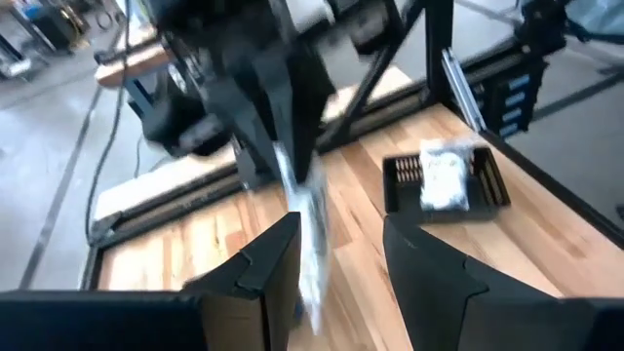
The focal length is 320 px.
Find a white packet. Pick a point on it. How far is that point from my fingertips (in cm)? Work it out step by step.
Where the fingertips would meet: at (343, 233), depth ~ 11.0 cm
White packet: at (445, 154), depth ~ 45.1 cm
Forward = object depth - fingertip depth = 45.1 - 11.0 = 34.1 cm
Right of the fingertips ~ 17.7 cm
Down from the fingertips ~ -5.3 cm
Straight-line distance = sqrt(forward**2 + right**2 + down**2) = sqrt(34.1**2 + 17.7**2 + (-5.3)**2) = 38.8 cm
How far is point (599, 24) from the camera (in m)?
1.857
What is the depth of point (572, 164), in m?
1.453
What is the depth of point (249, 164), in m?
0.630
